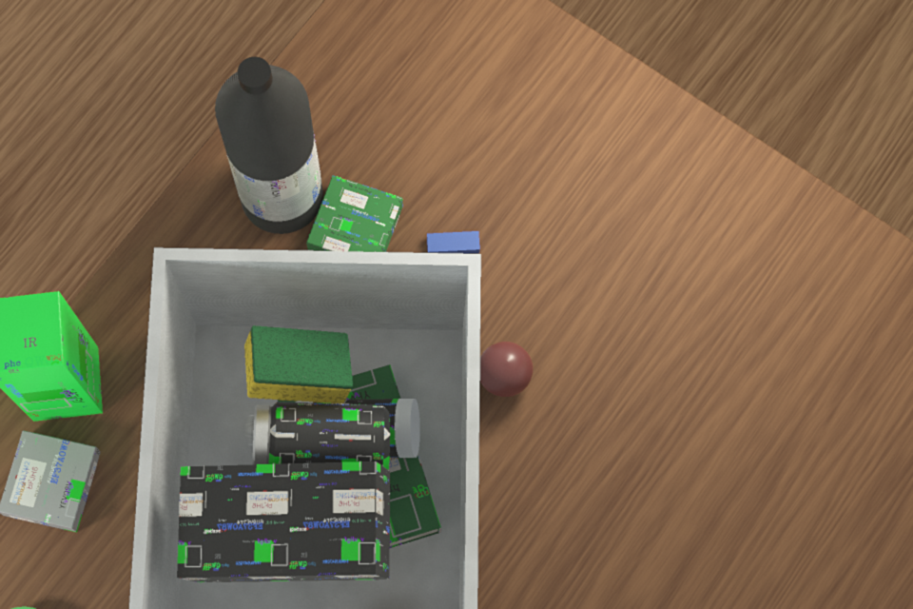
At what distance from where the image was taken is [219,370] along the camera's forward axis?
5.628ft

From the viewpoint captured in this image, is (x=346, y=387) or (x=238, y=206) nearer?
(x=346, y=387)

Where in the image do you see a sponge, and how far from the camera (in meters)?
(298,364), 1.528 meters

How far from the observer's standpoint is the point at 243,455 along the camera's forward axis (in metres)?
1.690

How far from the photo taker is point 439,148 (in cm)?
179.5

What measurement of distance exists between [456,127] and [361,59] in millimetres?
131

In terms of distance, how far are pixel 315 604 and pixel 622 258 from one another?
484 millimetres

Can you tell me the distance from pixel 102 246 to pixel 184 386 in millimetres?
934

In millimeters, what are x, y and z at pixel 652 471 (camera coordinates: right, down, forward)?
(201, 171, 1698)

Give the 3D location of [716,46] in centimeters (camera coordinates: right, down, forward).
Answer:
(41.5, -41.2, 264.8)

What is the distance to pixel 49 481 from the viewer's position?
65.18 inches

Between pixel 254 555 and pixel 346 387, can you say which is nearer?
pixel 254 555

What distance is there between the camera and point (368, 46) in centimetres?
182.9

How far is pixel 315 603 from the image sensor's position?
1.649 m

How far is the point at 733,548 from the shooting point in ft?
5.500

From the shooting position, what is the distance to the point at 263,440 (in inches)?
59.51

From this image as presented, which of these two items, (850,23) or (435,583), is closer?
(435,583)

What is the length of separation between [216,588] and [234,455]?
135 millimetres
